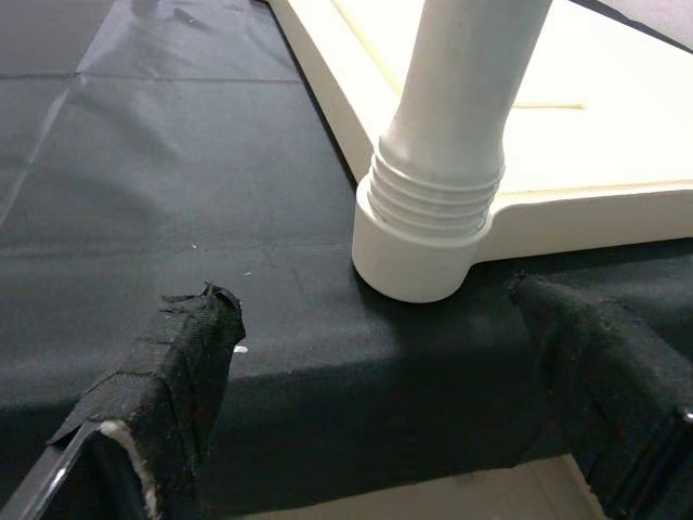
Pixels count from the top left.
The camera depth at the spot at <653, 415> is 61 mm.
The straight-line distance between the spot at <65, 102> and the spot at <195, 251> is 184 mm.
The z-distance from the camera to the spot at <195, 251> is 207 mm.
The camera sees the spot at <261, 114> at a depth of 312 mm.
Depth comparison of the spot at <329, 366> and the spot at <65, 102>: the farther is the spot at <65, 102>.
